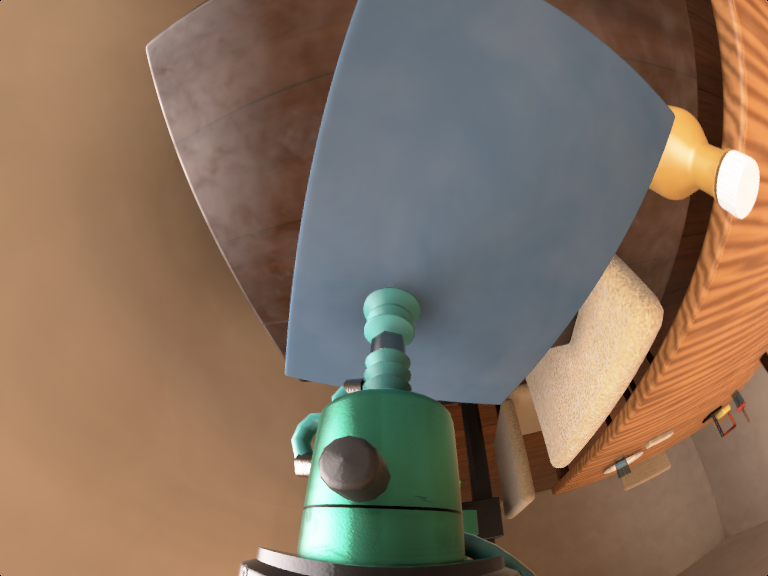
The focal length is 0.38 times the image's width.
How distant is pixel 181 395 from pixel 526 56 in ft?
1.790

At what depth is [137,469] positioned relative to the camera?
0.237 m

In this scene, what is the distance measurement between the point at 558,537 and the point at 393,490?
6.221m

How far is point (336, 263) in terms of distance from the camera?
0.109 meters

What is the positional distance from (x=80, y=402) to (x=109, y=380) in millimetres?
57

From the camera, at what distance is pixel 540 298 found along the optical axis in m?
0.121

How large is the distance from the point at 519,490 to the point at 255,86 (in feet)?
3.665

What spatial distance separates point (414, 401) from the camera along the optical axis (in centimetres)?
6.7

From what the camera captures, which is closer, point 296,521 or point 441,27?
point 441,27

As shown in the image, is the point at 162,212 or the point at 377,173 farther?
the point at 162,212

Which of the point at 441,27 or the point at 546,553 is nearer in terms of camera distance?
the point at 441,27

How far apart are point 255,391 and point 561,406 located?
62.3cm

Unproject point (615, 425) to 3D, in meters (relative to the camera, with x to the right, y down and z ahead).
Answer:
(0.814, 0.483, 0.703)

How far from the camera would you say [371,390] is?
2.73 inches

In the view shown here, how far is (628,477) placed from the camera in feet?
3.701

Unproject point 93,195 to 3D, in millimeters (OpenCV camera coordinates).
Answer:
(-403, -128, 239)

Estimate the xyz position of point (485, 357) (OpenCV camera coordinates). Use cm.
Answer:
(5.3, 3.7, 14.3)

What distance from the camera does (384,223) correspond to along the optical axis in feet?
0.329

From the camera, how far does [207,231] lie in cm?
50.1

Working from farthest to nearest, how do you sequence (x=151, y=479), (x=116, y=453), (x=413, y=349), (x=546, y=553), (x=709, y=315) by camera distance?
(x=546, y=553)
(x=709, y=315)
(x=151, y=479)
(x=116, y=453)
(x=413, y=349)

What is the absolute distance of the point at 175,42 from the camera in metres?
0.160

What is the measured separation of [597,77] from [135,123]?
58.3cm

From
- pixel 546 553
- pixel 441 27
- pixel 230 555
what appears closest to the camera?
pixel 441 27
